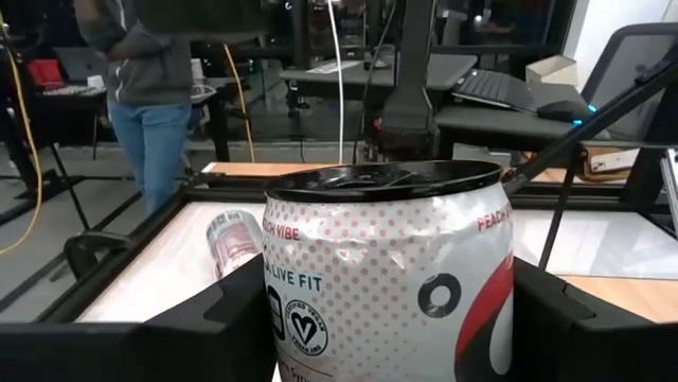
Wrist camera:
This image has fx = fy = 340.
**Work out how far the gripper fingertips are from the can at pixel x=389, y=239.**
5.2 centimetres.

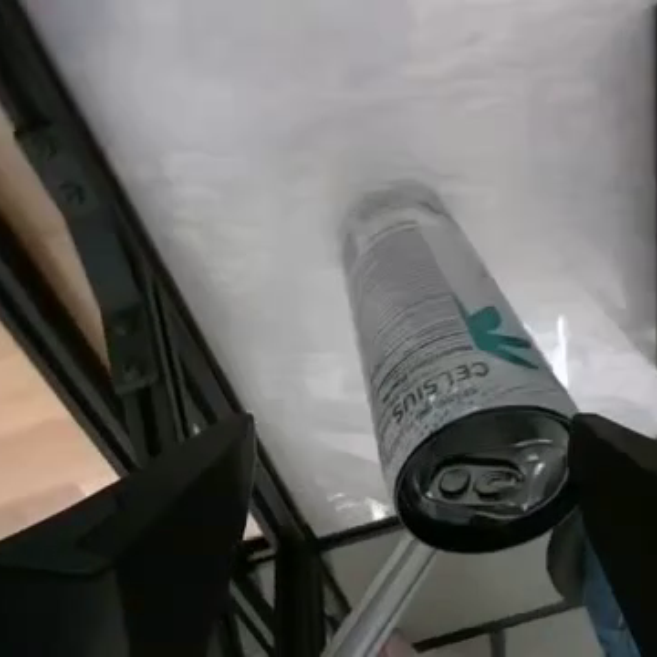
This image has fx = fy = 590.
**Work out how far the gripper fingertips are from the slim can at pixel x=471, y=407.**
4.2 centimetres.

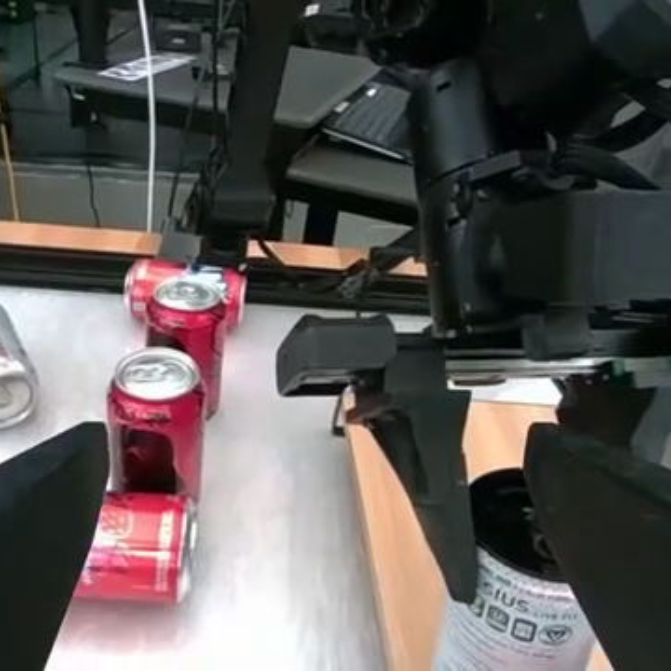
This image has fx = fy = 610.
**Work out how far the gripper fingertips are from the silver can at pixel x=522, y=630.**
15.2 centimetres.

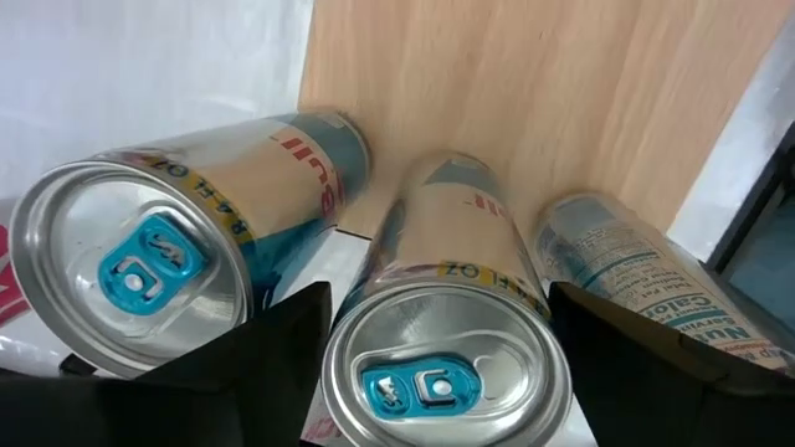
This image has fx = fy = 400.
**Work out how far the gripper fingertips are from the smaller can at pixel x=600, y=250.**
8.0 centimetres.

